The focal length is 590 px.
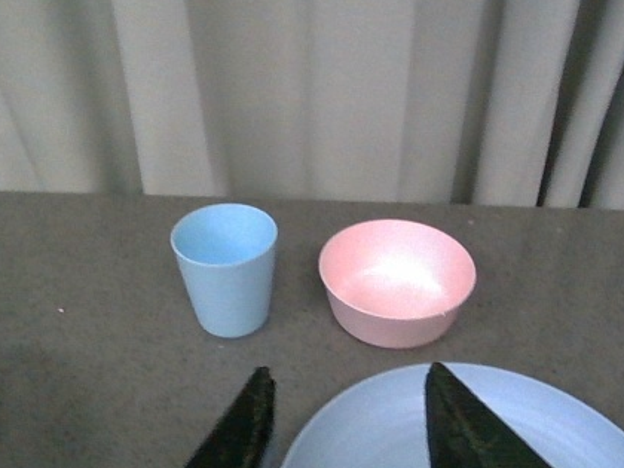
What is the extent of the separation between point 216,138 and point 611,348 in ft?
1.32

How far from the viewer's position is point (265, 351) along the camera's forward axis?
0.45m

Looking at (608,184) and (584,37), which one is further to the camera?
(608,184)

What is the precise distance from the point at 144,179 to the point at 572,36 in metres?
0.44

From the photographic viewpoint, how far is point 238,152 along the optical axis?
2.054ft

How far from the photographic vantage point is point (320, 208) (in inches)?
24.26

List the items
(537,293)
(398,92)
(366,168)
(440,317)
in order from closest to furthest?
1. (440,317)
2. (537,293)
3. (398,92)
4. (366,168)

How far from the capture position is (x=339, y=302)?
0.43 meters

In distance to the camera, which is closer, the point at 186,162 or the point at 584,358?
the point at 584,358

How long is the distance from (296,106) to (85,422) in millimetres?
346

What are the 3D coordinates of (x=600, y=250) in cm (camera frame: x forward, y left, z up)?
(55.7, -27.1, -1.5)

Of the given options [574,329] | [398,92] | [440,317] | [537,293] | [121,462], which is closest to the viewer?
[121,462]

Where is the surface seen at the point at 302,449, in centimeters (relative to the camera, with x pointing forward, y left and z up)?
(34.5, 0.6, -12.7)

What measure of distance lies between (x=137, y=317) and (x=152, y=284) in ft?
0.14

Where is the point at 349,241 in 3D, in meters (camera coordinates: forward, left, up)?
(0.498, -0.031, -0.006)

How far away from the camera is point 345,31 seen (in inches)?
20.44

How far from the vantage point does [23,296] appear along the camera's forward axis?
50.2cm

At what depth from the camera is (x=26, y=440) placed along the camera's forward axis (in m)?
0.38

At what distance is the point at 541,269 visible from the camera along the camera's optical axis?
533mm

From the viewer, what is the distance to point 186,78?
1.802 feet

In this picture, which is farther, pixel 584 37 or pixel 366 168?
pixel 366 168

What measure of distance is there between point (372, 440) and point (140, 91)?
38.2cm

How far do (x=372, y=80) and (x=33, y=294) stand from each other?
1.162ft
